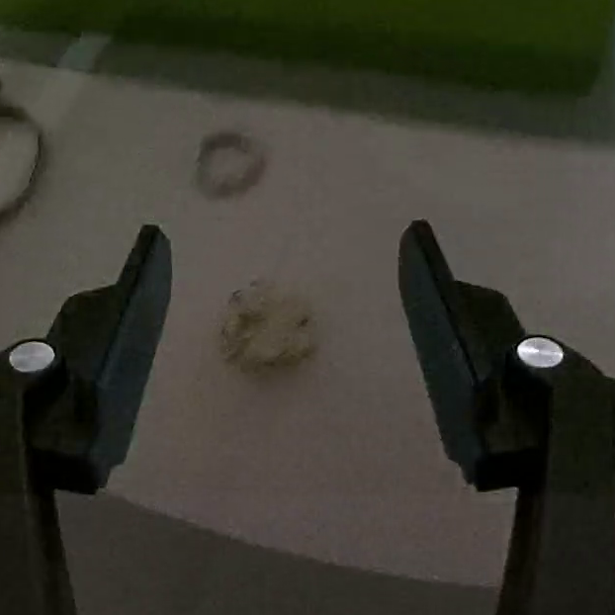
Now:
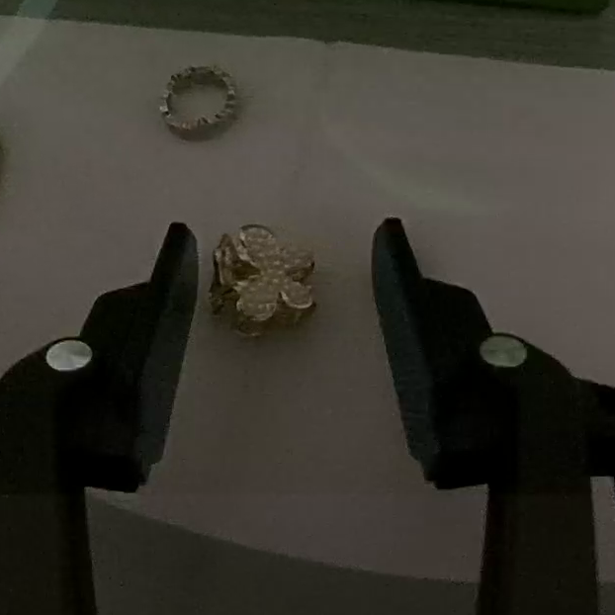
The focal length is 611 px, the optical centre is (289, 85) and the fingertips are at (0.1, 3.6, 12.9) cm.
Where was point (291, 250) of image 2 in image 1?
[301, 297]
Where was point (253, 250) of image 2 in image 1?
[262, 301]
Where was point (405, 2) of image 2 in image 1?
[412, 78]
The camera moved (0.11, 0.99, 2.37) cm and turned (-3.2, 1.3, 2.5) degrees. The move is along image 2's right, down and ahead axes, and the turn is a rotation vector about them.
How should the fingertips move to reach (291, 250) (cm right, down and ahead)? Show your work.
Match in image 1: (301, 297)
Lens distortion: small
Corrected for the turn = (301, 297) rotated by (3.2, -1.3, -2.5) degrees = (295, 259)
Parallax in y = 259 - 250 = 9 px, too small to triangulate
Depth ≈ 13.0 cm
Right of the camera = (x - centre x) × depth / focal length = (291 - 289) × 13.0 / 611 = 0.0 cm
Down from the camera = (y - centre y) × depth / focal length = (250 - 85) × 13.0 / 611 = 3.5 cm
Offset = (right, down, depth) - fingertips = (0.0, 3.5, 13.0) - (0.1, 3.6, 12.9) = (-0.1, -0.1, 0.1) cm
Between the fingers? yes
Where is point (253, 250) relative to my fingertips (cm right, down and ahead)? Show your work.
Match in image 1: (262, 301)
Lens distortion: small
Corrected for the turn = (262, 301) rotated by (3.2, -1.3, -2.5) degrees = (257, 265)
Parallax in y = 265 - 250 = 15 px
Pixels from centre = 265 - 85 = 180 px
Depth = (focal length × move down - pixels from centre × move ahead) / parallax = (611 × 0.99 - 180 × 2.37) / 15 = (604.89 - 426.6) / 15 = 178.29 / 15 = 11.9 cm
Right of the camera = (x - centre x) × depth / focal length = (253 - 289) × 11.9 / 611 = -0.7 cm
Down from the camera = (y - centre y) × depth / focal length = (250 - 85) × 11.9 / 611 = 3.2 cm
Offset = (right, down, depth) - fingertips = (-0.7, 3.2, 11.9) - (0.1, 3.6, 12.9) = (-0.8, -0.4, -1.0) cm
Between the fingers? yes
